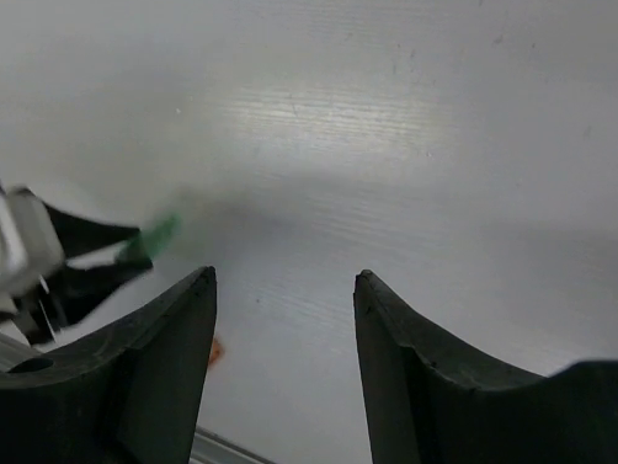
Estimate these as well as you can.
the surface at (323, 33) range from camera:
33.1cm
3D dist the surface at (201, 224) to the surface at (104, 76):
16.4cm
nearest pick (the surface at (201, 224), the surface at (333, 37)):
The surface at (333, 37)
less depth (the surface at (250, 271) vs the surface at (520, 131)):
The surface at (520, 131)
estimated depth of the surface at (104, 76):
42.5cm
